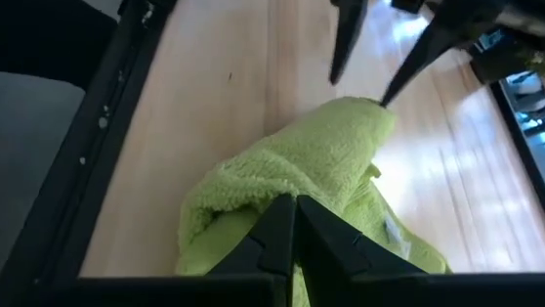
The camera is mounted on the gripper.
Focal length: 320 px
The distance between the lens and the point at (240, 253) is 6.6 cm.
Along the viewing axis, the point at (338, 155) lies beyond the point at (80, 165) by 2.1 cm.
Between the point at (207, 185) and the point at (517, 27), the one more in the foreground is the point at (207, 185).
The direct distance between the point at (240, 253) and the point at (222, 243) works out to 5.0 cm.
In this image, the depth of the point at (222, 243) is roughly 11.3 cm.
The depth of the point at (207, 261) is 11.2 cm.
